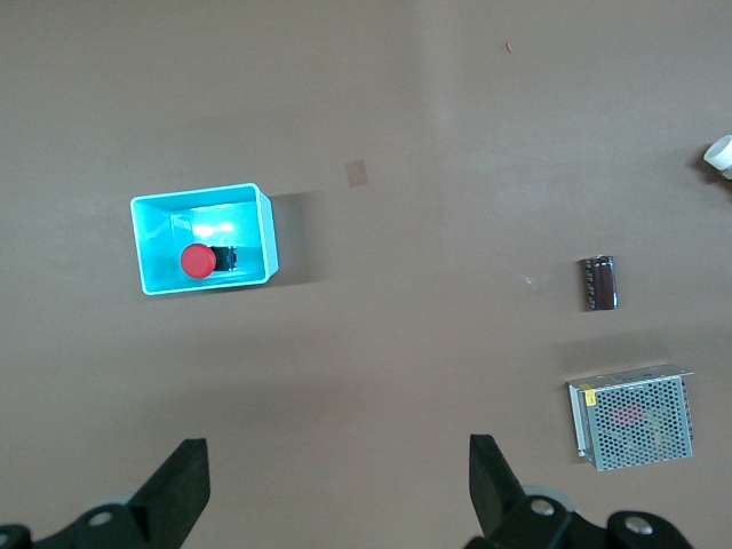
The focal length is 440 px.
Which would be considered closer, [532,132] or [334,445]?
[532,132]

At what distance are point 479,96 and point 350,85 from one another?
6.01 inches

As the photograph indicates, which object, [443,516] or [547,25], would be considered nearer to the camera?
[547,25]

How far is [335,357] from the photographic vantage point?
1.812 feet

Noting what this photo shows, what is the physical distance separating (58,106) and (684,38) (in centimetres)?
74.7

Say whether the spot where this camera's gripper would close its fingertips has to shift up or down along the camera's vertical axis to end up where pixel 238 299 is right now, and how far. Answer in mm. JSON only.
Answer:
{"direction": "up", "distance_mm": 38}

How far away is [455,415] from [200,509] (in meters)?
0.45

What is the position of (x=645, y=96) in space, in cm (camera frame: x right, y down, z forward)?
(31.8, -21.1, 50.7)

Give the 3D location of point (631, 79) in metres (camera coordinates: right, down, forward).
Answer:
(0.302, -0.230, 0.506)

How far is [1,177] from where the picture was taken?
556 mm

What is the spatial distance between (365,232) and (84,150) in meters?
0.37

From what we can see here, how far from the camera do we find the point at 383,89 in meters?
0.52

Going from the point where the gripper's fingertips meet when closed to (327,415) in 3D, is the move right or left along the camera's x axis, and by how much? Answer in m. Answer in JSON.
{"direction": "left", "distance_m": 0.043}

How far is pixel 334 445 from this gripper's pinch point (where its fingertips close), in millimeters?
426

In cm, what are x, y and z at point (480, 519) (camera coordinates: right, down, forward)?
(3.4, 7.3, 13.4)

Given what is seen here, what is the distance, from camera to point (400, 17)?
20.25 inches

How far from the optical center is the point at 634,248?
1.711 feet

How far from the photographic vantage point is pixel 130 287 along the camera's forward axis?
0.56 metres

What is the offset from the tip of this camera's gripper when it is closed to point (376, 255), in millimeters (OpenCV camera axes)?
(19, -91, 375)

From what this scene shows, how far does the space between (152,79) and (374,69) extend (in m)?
0.27

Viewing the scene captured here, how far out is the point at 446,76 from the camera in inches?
20.35

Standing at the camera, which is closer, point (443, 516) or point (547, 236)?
point (547, 236)

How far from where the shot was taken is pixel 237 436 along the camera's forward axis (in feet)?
1.86

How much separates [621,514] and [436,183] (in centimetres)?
45.9

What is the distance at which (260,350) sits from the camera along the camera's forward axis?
0.56 m
